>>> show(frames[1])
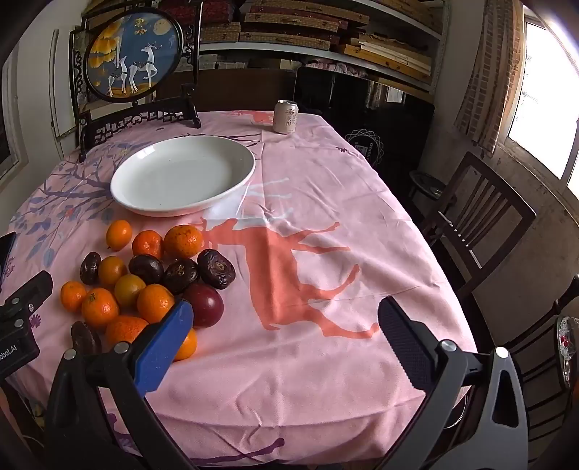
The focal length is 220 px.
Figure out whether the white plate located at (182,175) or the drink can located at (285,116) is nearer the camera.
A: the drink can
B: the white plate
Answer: B
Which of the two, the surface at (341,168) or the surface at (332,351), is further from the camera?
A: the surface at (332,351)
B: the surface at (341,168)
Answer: B
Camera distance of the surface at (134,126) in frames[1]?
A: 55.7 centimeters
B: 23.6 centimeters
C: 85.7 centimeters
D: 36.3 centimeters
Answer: A
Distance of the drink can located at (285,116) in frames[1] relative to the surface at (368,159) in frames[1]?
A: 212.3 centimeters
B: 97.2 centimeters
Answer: B
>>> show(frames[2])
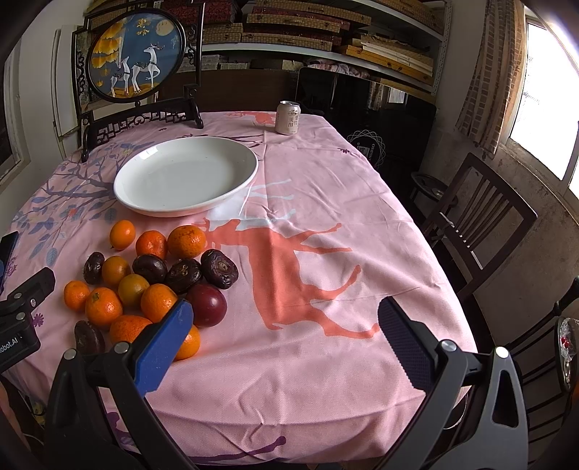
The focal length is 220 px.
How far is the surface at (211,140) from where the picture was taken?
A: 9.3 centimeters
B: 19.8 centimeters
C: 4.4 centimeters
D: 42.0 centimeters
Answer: D
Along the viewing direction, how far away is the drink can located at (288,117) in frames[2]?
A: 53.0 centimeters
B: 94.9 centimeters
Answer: A
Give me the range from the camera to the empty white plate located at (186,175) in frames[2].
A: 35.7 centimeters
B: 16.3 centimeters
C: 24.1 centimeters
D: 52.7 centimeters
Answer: A
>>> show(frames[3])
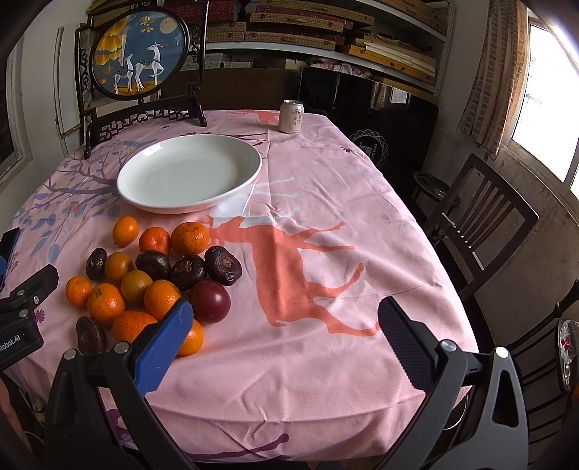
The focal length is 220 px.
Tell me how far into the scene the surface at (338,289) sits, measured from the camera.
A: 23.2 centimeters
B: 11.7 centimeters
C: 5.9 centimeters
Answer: A
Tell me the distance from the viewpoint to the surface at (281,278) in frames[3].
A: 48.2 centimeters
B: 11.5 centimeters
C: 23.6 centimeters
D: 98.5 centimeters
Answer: C
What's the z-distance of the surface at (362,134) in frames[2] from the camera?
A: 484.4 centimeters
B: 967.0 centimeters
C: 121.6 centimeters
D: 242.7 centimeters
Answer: C
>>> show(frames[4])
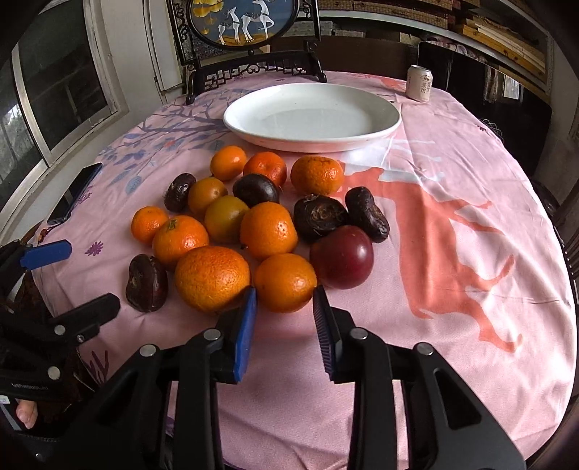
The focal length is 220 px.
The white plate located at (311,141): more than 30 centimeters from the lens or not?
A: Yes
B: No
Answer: B
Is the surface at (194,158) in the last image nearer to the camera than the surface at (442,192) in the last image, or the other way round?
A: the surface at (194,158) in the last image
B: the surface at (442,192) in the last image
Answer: B
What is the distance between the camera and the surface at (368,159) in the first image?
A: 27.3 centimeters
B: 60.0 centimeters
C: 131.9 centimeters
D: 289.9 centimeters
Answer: C
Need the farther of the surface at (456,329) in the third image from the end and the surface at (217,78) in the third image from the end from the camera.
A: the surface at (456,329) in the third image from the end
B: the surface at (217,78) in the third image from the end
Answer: B
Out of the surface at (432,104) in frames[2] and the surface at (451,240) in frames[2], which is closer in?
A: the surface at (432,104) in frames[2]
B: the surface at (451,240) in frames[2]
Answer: B
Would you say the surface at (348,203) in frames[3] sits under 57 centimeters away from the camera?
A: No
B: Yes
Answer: B
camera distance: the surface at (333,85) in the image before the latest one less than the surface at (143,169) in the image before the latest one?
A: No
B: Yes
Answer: A
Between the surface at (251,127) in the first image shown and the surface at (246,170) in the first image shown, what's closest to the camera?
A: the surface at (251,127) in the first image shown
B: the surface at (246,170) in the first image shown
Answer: B
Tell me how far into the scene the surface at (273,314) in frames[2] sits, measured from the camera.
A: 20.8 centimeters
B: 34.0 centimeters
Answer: A
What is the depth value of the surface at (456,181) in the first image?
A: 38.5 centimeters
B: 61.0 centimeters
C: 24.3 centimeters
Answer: B
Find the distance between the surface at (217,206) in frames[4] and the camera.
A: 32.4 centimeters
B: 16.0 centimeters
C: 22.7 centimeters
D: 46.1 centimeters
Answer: B
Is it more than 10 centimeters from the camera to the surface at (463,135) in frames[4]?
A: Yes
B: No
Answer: A
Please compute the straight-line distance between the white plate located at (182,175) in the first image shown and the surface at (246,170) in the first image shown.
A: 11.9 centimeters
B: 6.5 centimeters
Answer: A
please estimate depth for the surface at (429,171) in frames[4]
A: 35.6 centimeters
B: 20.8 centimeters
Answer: B
